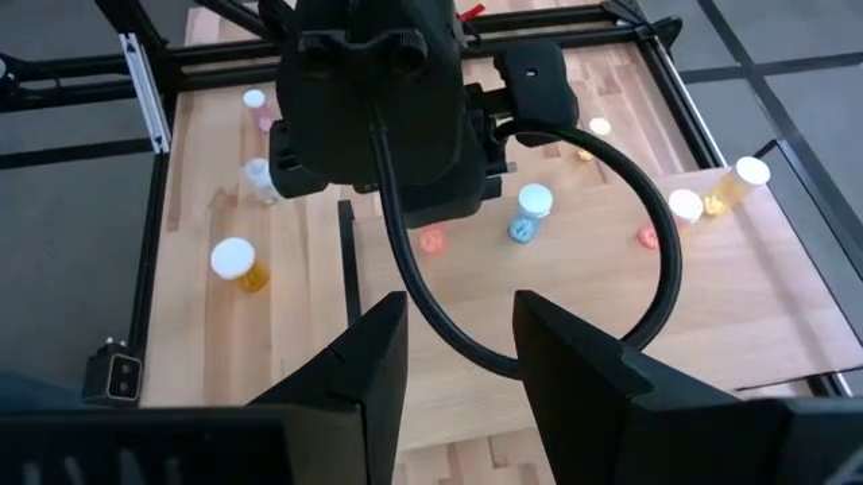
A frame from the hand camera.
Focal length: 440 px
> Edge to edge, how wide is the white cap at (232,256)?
4.5 cm.
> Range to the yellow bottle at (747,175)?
35.2 cm.
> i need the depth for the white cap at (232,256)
47.3 cm.
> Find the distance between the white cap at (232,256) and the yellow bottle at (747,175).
49.1 cm.
